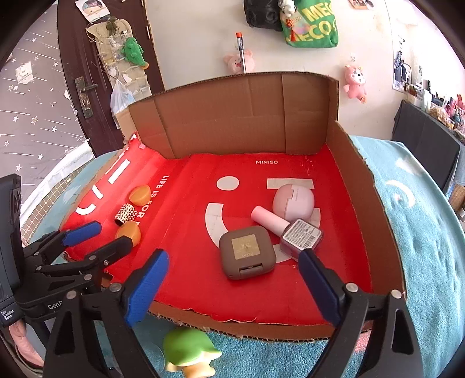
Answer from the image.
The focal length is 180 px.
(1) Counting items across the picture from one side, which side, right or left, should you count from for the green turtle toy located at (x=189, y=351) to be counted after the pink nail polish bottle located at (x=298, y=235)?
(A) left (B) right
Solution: B
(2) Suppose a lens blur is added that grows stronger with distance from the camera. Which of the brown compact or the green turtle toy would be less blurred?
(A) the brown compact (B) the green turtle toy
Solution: B
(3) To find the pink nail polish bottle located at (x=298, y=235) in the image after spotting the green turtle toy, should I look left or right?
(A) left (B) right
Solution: B
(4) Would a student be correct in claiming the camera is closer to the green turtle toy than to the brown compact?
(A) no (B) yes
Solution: B
